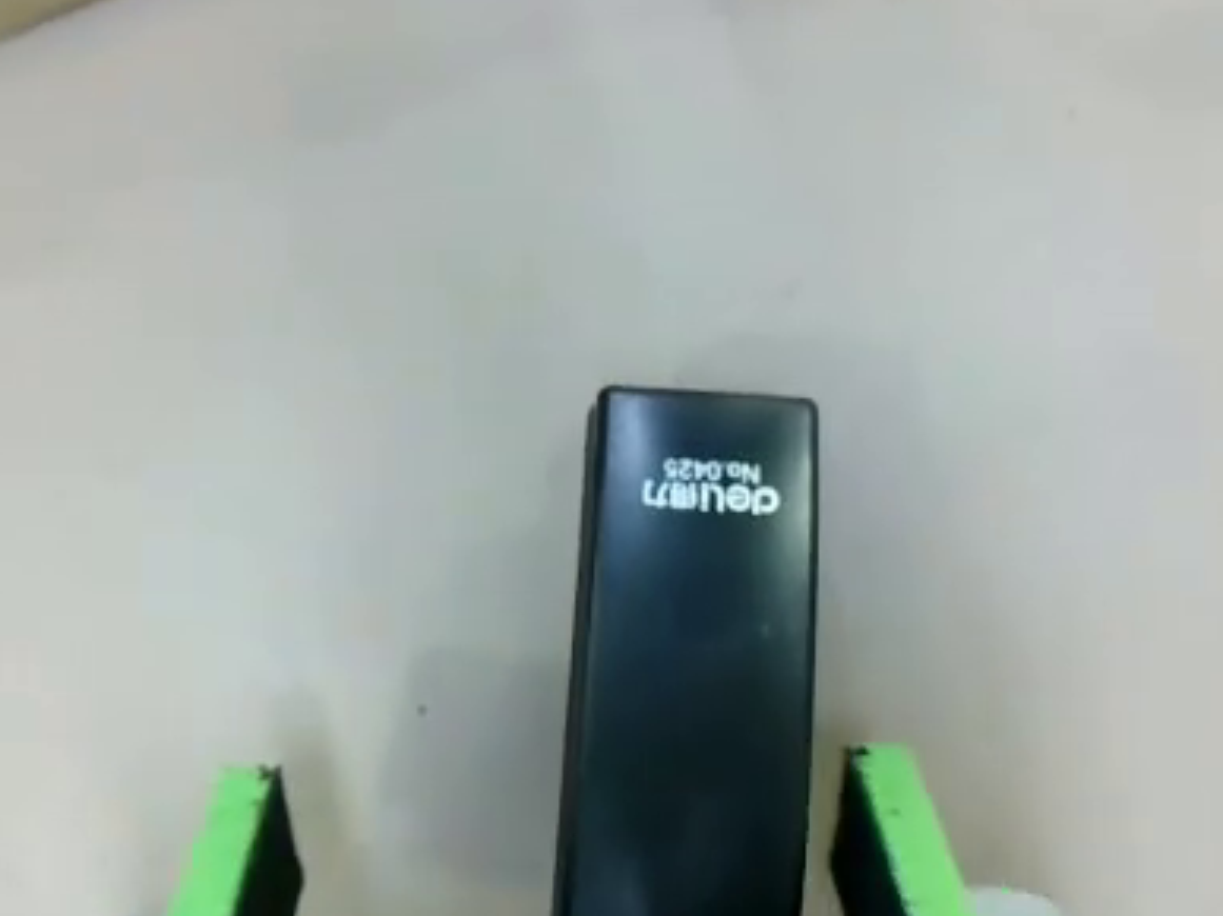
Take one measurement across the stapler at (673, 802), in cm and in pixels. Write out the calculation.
True span ≈ 2.9 cm
Edges: (559, 794), (808, 813)
Apparent span = √((808 - 559)² + (813 - 794)²) = 250 px
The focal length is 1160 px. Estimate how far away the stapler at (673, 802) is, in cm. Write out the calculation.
Distance from the camera = focal length × true span / apparent span = 1160 × 2.9 / 250 = 13.5 cm
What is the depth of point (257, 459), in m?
0.179
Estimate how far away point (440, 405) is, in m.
0.176
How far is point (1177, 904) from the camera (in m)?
0.160
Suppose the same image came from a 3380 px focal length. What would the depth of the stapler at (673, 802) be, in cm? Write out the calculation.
Distance from the camera = focal length × true span / apparent span = 3380 × 2.9 / 250 = 39.2 cm
